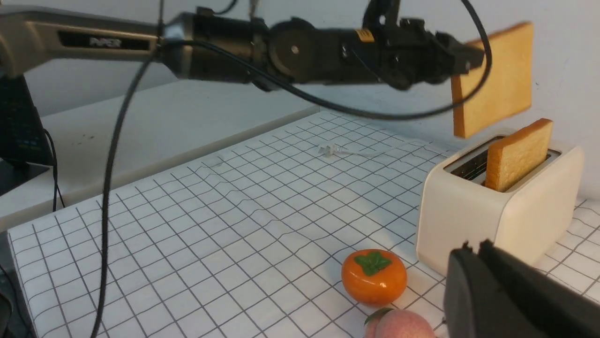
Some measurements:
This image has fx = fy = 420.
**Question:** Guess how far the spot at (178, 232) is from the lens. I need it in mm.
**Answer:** Roughly 780 millimetres from the viewpoint.

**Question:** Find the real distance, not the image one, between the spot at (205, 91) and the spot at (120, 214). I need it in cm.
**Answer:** Best guess: 82.9 centimetres.

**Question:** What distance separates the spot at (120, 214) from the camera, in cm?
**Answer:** 85.7 centimetres from the camera.

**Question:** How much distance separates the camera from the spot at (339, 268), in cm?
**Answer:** That's 65.0 centimetres.

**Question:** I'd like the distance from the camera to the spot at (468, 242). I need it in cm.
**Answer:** Somewhere near 53.0 centimetres.

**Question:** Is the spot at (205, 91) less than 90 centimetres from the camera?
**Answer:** No.

